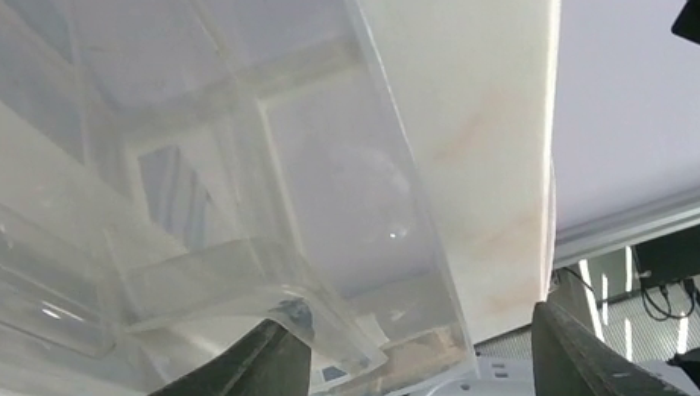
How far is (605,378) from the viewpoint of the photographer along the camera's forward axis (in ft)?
0.303

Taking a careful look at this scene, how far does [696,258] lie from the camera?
891 millimetres

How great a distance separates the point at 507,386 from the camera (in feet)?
1.230

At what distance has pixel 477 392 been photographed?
0.371 m

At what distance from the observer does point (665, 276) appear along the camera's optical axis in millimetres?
919

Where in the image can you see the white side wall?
(460, 99)

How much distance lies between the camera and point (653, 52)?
643mm

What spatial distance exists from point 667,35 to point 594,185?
186 mm

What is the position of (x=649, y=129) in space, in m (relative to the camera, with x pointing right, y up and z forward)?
(0.332, 0.077, 0.699)

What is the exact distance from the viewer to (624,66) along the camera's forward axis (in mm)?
651

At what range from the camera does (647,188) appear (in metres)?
0.748

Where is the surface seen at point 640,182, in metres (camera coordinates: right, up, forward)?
(0.342, 0.019, 0.741)
